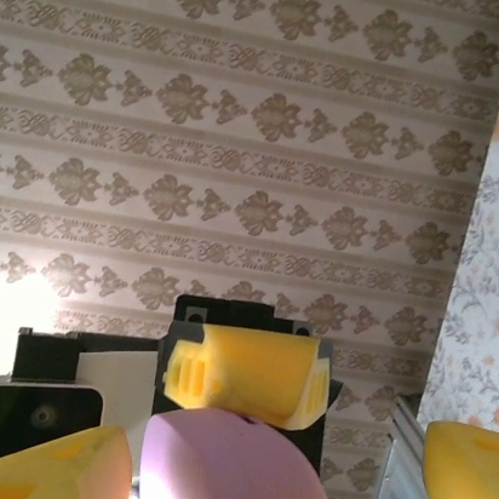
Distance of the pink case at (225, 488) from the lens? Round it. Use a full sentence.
The range from the camera to the pink case at (225, 488) is 3 inches.
